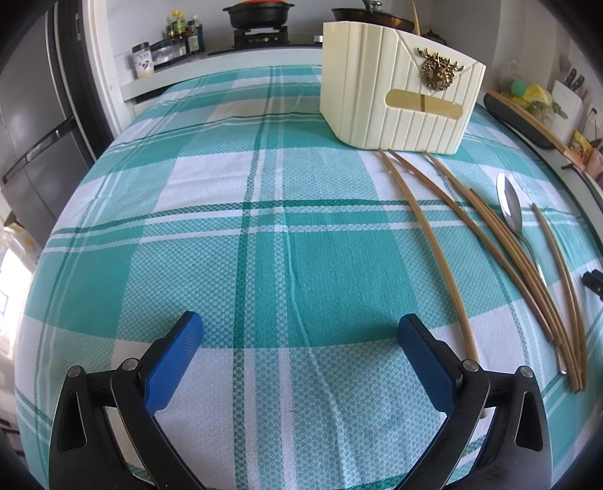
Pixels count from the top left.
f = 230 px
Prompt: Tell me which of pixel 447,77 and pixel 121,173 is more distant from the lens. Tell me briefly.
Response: Of pixel 447,77 and pixel 121,173, the more remote from the camera is pixel 121,173.

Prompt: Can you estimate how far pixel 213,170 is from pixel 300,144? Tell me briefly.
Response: From pixel 300,144 to pixel 213,170 it is 8.6 cm.

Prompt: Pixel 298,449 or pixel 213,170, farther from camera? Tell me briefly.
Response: Checking pixel 298,449 against pixel 213,170, the farther from the camera turns out to be pixel 213,170.

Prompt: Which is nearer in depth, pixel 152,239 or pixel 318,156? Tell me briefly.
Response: Weighing pixel 152,239 against pixel 318,156 for camera distance, the nearer is pixel 152,239.

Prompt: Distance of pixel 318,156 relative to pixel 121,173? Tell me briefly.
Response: Between pixel 121,173 and pixel 318,156, the distance is 21.7 cm.

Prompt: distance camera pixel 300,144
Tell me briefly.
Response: Measured from the camera, pixel 300,144 is 20.8 cm away.

